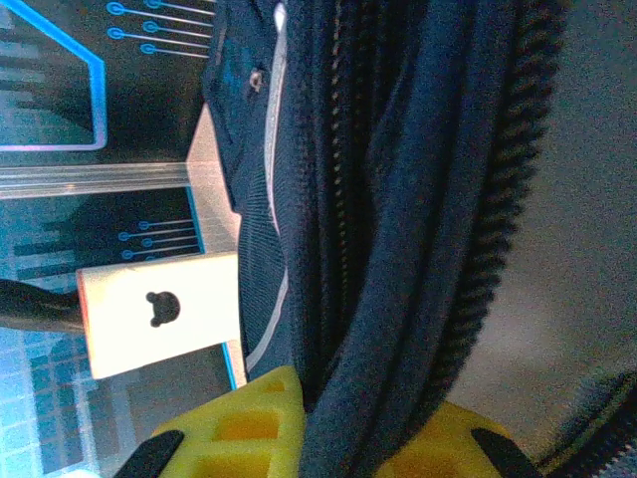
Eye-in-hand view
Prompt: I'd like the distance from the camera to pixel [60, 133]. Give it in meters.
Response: The z-distance from the camera to pixel [60, 133] is 0.622 meters.

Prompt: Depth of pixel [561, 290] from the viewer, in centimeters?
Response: The depth of pixel [561, 290] is 17.7 centimeters.

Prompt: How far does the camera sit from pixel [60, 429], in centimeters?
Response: In this image, the depth of pixel [60, 429] is roughly 60.0 centimeters.

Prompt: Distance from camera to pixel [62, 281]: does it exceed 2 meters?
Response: no

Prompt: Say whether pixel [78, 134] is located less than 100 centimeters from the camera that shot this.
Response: yes

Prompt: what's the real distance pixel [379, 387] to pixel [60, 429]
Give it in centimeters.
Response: Straight-line distance, pixel [379, 387] to pixel [60, 429]: 73.4 centimeters.

